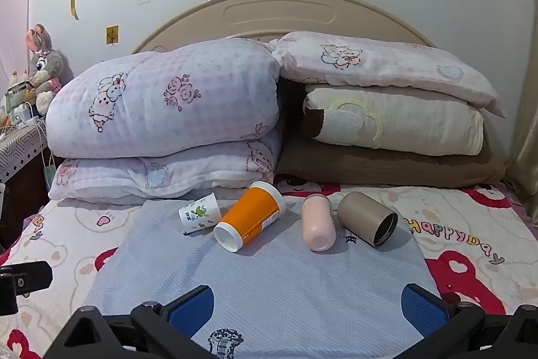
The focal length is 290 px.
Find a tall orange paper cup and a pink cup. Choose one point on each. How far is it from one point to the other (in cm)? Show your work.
Tall orange paper cup: pixel (260, 206), depth ≈ 54.0 cm
Pink cup: pixel (319, 229), depth ≈ 50.7 cm
Offset in the image plane ≈ 11.5 cm
Depth offset = 54.0 - 50.7 = 3.3 cm
Distance = √(offset in the image plane² + depth offset²) = √(11.5² + 3.3²) = 12.0 cm
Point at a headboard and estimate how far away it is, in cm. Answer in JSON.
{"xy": [264, 13], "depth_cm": 83.3}
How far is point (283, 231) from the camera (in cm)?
57.8
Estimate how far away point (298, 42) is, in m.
0.655
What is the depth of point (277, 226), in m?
0.587
